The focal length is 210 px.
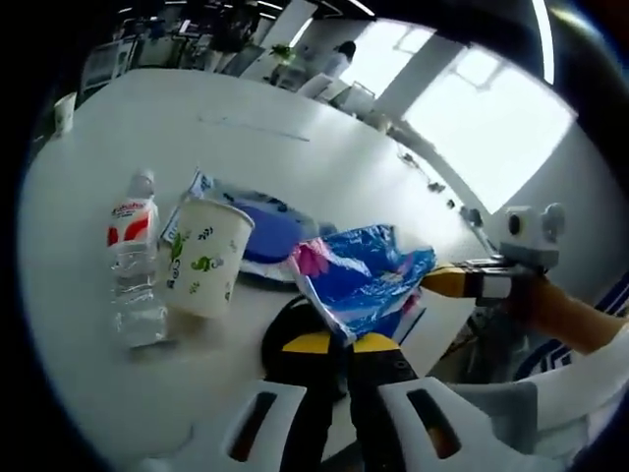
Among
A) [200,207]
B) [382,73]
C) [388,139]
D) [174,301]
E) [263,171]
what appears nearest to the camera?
[174,301]

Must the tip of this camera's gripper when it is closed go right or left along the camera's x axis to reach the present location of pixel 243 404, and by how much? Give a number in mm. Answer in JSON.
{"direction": "left", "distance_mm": 26}

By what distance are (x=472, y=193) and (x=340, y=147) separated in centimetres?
197.1

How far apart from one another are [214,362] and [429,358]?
0.957 feet

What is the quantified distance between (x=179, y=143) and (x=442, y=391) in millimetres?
422

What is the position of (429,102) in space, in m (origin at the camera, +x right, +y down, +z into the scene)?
(1.253, -1.840, 2.081)

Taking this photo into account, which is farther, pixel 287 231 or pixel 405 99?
pixel 405 99

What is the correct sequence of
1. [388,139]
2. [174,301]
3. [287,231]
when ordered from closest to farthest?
[174,301], [287,231], [388,139]

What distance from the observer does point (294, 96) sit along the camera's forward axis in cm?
79.2

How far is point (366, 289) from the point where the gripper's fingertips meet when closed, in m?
0.033

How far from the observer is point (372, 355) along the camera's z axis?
7.8 cm

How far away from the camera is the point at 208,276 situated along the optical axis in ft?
0.400

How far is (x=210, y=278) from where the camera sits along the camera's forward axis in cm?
12.3

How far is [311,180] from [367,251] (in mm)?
263

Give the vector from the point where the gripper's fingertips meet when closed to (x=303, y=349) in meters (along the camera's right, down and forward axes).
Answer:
(-0.012, -0.001, -0.037)

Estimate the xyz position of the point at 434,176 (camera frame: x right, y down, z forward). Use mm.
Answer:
(776, -513, 1429)

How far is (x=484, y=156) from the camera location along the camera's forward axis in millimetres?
1746

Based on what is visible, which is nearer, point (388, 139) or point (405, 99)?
point (388, 139)

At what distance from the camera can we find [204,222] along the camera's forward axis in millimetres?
128

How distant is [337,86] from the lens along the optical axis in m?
2.863

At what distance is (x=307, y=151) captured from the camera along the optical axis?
1.495 feet

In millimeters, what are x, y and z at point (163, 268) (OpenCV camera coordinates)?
(-165, 25, 150)

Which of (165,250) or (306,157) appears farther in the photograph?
(306,157)

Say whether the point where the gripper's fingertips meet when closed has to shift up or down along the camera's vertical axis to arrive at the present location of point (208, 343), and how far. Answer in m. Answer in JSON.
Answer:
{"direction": "down", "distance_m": 0.036}

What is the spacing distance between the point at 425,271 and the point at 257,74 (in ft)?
10.685

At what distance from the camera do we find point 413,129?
2290 millimetres

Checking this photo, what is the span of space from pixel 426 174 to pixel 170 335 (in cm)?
139.8
